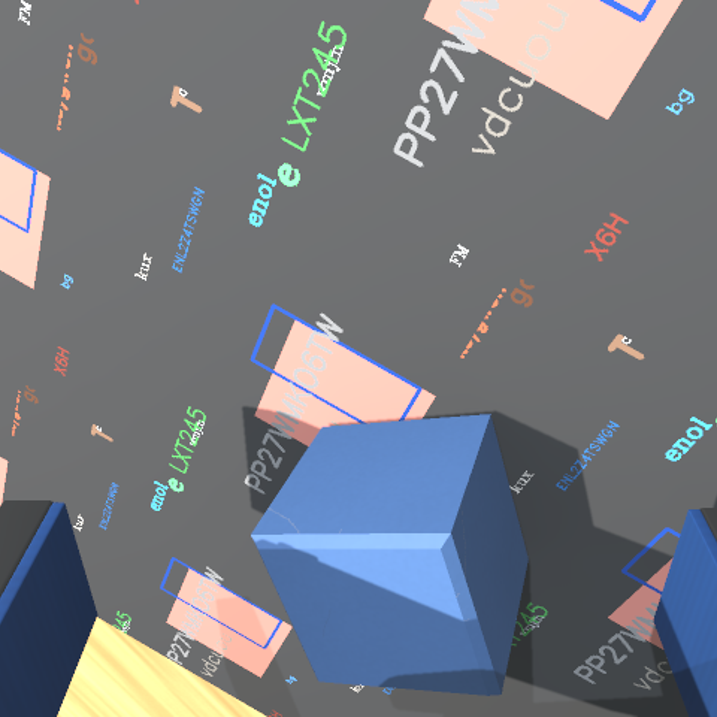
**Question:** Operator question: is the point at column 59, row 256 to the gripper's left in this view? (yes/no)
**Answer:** Yes.

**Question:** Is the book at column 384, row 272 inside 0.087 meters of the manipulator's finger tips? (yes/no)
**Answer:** Yes.

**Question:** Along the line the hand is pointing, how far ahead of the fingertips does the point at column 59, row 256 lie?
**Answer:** ~35 millimeters.

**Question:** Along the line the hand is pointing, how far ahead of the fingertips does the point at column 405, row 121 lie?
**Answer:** ~20 millimeters.

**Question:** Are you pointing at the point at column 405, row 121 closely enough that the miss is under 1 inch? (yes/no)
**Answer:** No.

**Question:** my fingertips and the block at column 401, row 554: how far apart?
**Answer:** ~11 millimeters.

